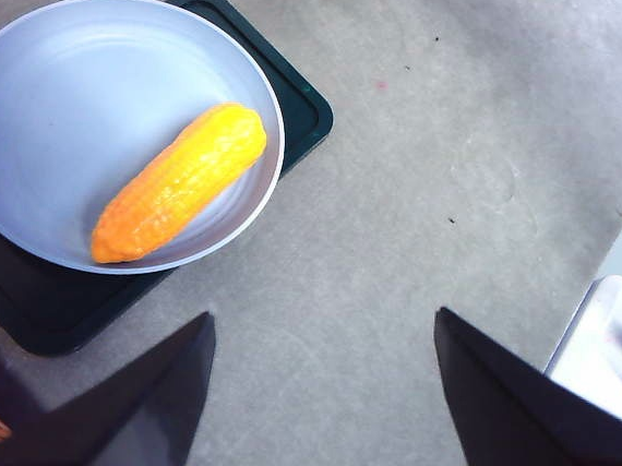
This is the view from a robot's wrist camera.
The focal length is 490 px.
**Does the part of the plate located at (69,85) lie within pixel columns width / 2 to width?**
no

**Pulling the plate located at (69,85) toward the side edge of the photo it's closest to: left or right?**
left

